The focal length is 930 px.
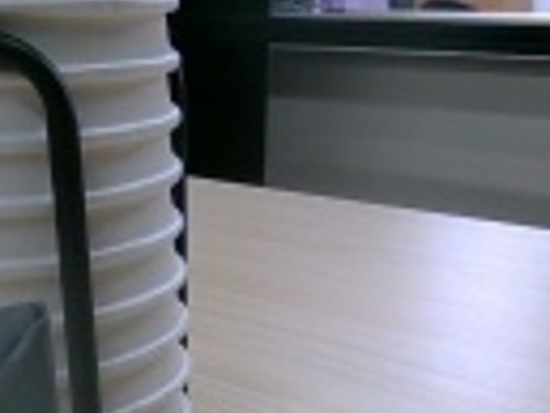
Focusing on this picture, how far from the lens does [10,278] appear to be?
0.201m

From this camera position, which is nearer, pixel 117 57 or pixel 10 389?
pixel 10 389

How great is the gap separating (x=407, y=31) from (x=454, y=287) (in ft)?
2.959

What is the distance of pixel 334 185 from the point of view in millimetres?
1828

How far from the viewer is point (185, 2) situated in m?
1.429

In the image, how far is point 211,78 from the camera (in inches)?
57.91

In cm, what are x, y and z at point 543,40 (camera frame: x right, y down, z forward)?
(34.4, -21.1, 118.4)

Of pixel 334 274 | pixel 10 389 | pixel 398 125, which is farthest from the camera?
pixel 398 125

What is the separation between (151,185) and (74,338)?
40 millimetres

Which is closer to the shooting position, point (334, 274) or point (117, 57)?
point (117, 57)

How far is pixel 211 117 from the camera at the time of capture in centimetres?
148.7

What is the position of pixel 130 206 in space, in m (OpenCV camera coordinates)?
(-0.033, 0.000, 0.216)

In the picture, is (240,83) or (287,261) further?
(240,83)

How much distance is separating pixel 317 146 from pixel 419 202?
0.804 feet

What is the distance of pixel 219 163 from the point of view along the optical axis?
1.515 meters

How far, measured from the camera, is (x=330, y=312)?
1.354 ft

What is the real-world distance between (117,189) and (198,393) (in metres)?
0.137

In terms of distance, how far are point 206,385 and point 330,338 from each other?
0.065 m

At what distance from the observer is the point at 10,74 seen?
0.640ft

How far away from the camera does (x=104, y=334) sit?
214mm

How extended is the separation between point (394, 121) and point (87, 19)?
1.552m

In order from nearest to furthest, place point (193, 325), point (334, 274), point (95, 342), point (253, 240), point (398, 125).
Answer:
point (95, 342)
point (193, 325)
point (334, 274)
point (253, 240)
point (398, 125)

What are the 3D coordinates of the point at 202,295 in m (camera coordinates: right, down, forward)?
(-0.033, 0.043, 0.439)
